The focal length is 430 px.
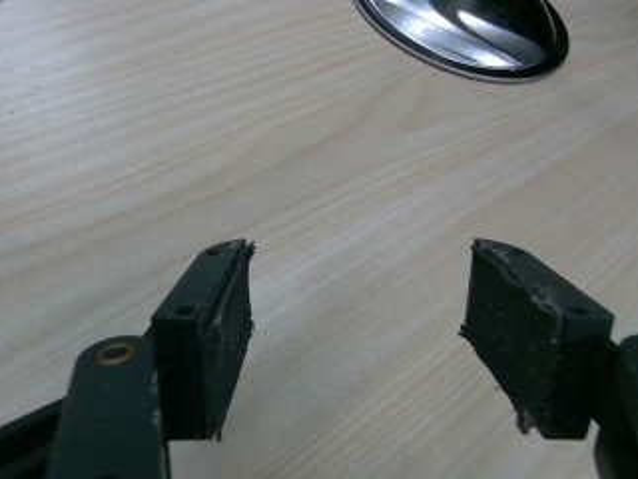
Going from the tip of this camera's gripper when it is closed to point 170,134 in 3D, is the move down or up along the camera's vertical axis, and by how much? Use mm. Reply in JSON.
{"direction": "up", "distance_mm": 51}

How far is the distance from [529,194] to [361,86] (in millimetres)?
99

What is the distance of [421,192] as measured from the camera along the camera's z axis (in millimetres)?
194

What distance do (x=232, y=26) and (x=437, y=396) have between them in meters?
0.202

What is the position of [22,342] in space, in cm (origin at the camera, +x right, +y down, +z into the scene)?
(-8.8, 3.0, 12.9)

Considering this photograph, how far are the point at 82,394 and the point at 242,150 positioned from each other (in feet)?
0.458

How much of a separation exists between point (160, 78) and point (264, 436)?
15.7 cm

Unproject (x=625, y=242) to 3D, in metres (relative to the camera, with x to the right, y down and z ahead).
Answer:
(0.148, 0.001, 0.206)

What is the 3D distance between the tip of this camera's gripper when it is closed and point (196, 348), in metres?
0.056

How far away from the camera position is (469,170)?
0.683ft

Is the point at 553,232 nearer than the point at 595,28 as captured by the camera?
Yes

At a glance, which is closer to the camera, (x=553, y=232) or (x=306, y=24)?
(x=553, y=232)

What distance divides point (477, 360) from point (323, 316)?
59mm

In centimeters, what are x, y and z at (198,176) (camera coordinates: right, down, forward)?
(-4.8, -2.5, 17.2)

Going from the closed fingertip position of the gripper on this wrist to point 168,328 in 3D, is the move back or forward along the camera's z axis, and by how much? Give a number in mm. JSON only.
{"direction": "back", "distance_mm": 47}

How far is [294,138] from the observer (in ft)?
0.637

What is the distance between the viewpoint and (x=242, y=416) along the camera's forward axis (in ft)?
0.430

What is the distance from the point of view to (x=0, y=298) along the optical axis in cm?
13.3

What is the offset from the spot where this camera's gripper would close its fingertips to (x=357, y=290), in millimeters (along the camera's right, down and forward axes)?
(3, 11, 48)

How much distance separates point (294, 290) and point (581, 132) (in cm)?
19.9

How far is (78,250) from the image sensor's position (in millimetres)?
147

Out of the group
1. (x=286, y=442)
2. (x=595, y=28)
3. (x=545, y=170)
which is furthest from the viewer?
(x=595, y=28)

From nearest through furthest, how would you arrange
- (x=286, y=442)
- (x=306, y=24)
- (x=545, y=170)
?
(x=286, y=442) → (x=545, y=170) → (x=306, y=24)

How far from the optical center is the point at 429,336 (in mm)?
158

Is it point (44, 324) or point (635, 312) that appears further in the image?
point (635, 312)

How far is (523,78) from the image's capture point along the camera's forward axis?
0.841ft

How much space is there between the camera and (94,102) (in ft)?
0.591
